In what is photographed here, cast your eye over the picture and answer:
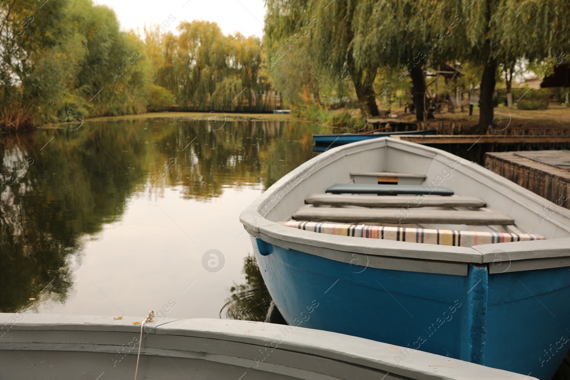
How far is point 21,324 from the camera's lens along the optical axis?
1.67m

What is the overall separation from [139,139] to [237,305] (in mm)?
14317

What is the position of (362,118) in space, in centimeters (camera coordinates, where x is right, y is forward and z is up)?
(342, 1989, 315)

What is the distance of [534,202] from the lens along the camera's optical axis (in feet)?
9.87

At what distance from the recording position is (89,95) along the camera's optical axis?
26.5 metres

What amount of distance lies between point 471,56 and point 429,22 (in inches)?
72.3

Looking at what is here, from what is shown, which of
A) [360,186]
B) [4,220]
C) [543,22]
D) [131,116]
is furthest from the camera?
[131,116]

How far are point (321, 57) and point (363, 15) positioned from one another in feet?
7.86

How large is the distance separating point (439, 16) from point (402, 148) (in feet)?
18.5

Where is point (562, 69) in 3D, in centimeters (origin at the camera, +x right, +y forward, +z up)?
(528, 856, 229)

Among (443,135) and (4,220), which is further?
(443,135)

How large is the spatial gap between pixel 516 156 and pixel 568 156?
0.54 metres

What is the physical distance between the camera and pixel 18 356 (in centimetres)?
170

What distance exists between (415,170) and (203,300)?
309 cm

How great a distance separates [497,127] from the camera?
12969 millimetres

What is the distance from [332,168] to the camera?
188 inches

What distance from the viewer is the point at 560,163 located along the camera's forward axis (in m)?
4.57

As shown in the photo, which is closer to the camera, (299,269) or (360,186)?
(299,269)

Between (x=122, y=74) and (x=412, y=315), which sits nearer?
(x=412, y=315)

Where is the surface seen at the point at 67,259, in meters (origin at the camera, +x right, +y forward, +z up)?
(-2.17, 4.49, -0.69)

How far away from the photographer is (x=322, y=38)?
13.2 meters

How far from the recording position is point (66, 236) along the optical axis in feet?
16.9

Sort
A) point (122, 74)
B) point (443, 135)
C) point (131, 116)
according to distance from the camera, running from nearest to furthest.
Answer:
point (443, 135) < point (122, 74) < point (131, 116)
